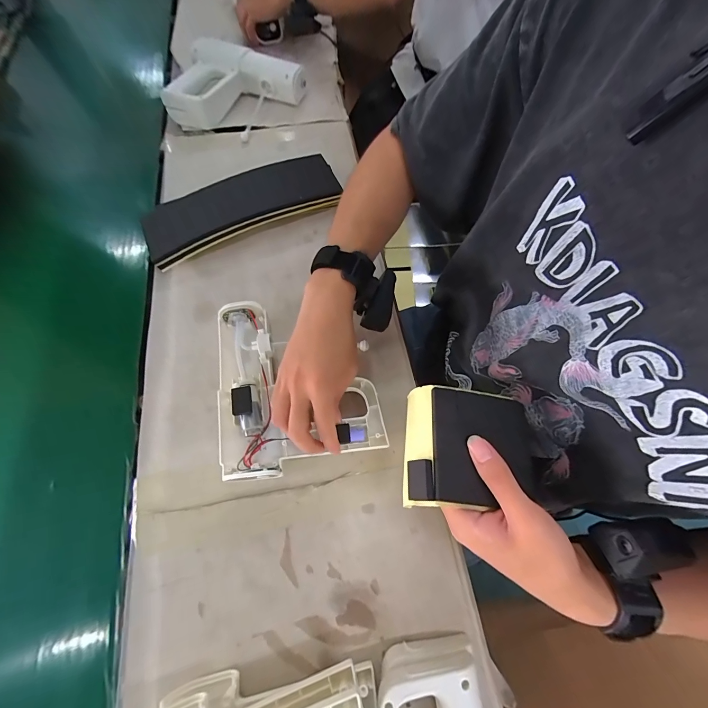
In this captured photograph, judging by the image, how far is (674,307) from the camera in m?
0.183

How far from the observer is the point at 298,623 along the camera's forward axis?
32.3cm

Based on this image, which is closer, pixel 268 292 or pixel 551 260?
pixel 551 260

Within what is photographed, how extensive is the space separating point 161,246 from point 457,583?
2.193ft

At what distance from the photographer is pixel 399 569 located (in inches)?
13.31

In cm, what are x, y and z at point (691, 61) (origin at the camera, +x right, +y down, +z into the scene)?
(16.2, -14.1, 15.8)

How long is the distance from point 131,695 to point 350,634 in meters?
0.207

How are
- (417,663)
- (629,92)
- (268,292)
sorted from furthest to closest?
(268,292), (417,663), (629,92)

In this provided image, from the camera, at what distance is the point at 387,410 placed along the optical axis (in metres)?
0.391

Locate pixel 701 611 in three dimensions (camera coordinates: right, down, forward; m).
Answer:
(0.258, 0.191, 0.244)

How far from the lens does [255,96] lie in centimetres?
62.9

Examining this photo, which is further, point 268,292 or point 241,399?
point 268,292

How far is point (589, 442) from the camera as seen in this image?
0.269 meters

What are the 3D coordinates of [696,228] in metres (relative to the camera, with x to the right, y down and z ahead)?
(0.176, -0.064, 0.169)

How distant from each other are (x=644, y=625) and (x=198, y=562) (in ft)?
1.253

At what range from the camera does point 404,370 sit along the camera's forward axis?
1.386 feet

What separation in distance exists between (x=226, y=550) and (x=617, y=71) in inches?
19.23

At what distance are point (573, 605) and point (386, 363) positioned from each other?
279mm

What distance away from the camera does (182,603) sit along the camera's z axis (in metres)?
0.328

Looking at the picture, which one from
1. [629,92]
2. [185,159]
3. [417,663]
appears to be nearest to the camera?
[629,92]

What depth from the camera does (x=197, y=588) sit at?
33.3 centimetres

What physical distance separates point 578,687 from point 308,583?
358 mm

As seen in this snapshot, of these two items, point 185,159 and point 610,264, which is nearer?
point 610,264
